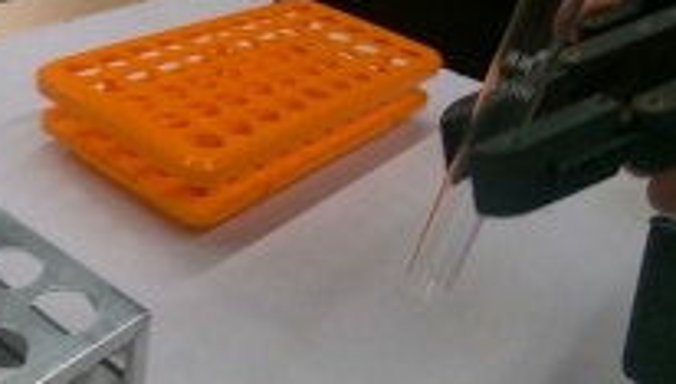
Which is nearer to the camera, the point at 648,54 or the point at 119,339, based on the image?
the point at 119,339

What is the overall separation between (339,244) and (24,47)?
28.0cm

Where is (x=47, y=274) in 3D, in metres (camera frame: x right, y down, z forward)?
(-0.082, 0.023, 0.190)

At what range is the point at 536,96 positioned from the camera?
19.8 cm

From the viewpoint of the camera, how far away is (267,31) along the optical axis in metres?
0.47

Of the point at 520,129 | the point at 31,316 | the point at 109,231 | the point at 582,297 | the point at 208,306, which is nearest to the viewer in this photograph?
the point at 31,316

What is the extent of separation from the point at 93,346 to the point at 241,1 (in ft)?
1.69

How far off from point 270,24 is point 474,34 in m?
0.78

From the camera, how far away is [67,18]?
59.2 centimetres

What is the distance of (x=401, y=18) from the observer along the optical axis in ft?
4.17

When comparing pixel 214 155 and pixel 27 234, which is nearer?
pixel 27 234

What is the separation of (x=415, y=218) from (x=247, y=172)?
10.9 cm

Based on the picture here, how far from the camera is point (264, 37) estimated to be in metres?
0.46

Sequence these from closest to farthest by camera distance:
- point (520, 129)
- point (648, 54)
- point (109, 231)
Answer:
point (520, 129), point (648, 54), point (109, 231)

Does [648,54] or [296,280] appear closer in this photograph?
[648,54]

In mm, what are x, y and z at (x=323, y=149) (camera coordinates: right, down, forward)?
(-10, -23, 400)

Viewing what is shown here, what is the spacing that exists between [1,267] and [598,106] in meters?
0.17

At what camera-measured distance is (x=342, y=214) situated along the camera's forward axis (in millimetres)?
392

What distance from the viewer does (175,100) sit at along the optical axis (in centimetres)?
35.6

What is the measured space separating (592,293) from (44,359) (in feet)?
0.95

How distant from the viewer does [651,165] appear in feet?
0.66

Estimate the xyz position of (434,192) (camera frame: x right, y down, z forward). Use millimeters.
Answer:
(55, 0, 435)

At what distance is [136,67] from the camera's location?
1.239 ft
